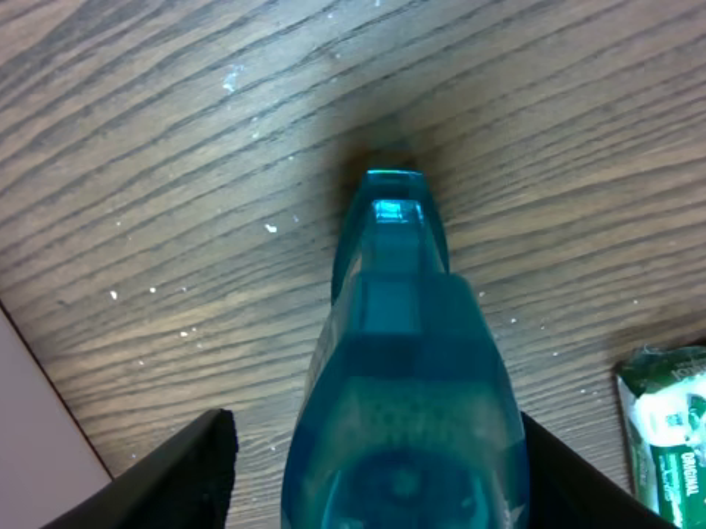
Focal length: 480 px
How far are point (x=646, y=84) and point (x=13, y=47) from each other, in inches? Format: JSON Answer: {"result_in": 9}
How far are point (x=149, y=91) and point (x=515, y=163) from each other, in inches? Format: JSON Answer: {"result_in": 5}
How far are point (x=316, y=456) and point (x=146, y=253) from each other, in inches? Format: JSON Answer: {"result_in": 6}
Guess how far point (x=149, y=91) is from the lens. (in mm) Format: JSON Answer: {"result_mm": 173}
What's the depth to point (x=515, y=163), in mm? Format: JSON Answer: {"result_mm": 177}
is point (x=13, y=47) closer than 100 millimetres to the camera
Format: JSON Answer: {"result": false}
